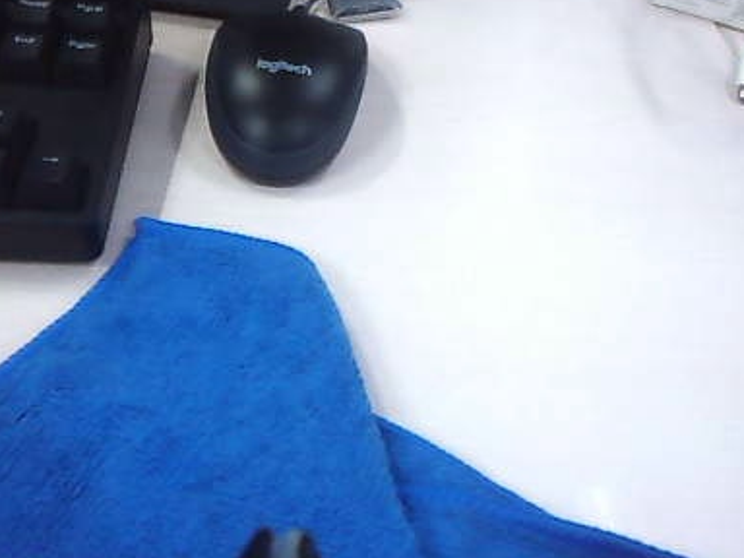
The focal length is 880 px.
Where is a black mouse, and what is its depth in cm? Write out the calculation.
Position in the image: (285, 72)
Edges: (206, 77), (354, 117)
Size in the image = sqrt((354 - 206)**2 + (117 - 77)**2) = 153 px
Actual size ~ 5.6 cm
Depth = focal length * actual size / size in the image = 880 * 5.6 / 153 = 32.2 cm
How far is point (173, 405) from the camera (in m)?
0.230
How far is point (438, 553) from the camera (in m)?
0.208
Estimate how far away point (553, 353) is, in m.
0.276
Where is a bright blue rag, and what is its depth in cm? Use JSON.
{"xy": [62, 498], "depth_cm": 20.2}
